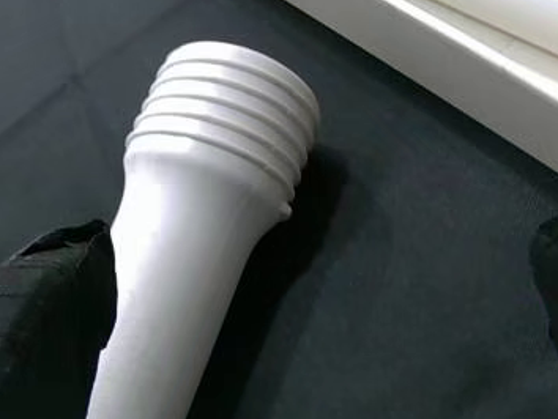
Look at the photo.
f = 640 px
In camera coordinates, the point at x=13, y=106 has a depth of 28cm.
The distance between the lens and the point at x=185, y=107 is 17cm.
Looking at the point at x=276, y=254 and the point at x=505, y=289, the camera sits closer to the point at x=505, y=289.
